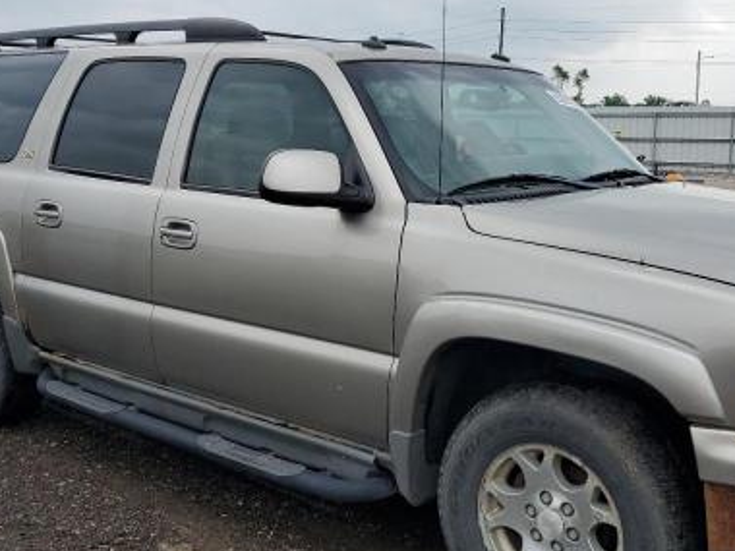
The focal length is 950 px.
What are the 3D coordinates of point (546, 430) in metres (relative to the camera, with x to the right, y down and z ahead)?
(0.51, 0.44, 2.74)

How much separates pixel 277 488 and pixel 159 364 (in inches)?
29.4

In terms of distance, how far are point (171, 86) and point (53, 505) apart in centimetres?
179

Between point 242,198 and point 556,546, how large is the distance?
1634 mm

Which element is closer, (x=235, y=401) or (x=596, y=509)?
(x=596, y=509)

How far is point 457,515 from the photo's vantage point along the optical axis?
300cm

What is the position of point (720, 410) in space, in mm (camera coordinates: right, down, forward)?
(904, 347, 2420)

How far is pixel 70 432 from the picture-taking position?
496 centimetres

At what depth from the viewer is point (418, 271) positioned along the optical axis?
2.97 m

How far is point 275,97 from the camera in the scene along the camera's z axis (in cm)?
358

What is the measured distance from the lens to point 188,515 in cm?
392

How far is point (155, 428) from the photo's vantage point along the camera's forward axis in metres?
3.90

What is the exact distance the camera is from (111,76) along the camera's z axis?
14.1ft

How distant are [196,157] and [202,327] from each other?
672 millimetres

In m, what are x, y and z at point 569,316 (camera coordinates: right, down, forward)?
(0.57, 0.11, 2.65)

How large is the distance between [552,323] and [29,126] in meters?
2.98

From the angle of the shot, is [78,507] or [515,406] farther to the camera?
[78,507]

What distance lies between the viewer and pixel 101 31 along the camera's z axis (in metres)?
4.53

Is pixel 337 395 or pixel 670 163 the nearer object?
pixel 337 395

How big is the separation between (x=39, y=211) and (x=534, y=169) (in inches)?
89.1

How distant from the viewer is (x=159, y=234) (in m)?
3.76

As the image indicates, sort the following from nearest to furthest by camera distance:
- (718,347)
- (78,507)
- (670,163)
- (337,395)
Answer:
(718,347) < (337,395) < (78,507) < (670,163)

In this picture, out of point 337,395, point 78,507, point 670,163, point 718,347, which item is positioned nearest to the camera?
point 718,347
